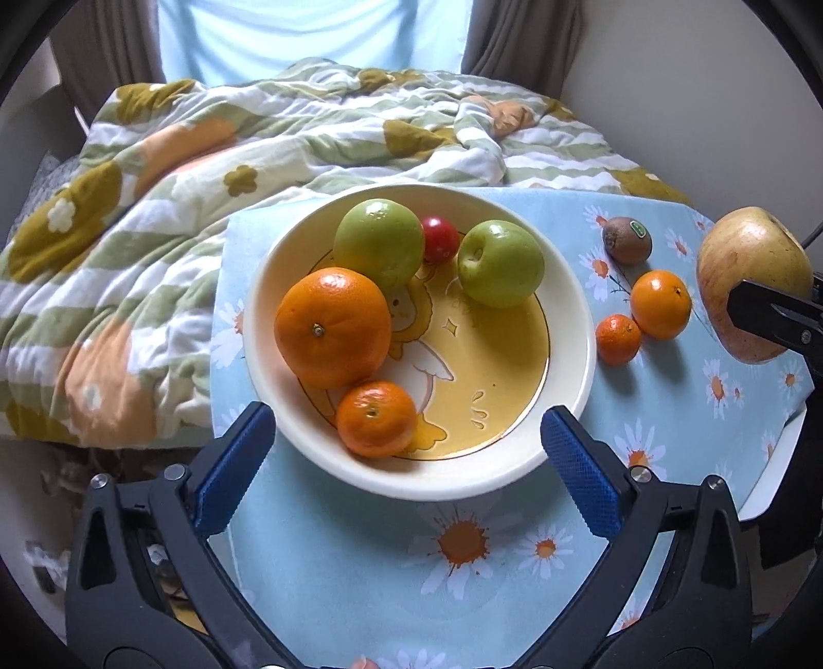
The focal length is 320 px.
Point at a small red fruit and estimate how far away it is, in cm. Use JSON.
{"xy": [441, 235], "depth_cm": 19.9}
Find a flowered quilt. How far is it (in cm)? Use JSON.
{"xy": [227, 138], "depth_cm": 55.2}
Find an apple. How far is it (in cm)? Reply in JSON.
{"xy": [501, 265], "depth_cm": 16.7}
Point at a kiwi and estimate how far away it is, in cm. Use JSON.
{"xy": [627, 240], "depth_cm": 23.1}
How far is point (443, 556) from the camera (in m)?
0.13
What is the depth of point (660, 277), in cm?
19.3
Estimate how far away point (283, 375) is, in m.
0.15
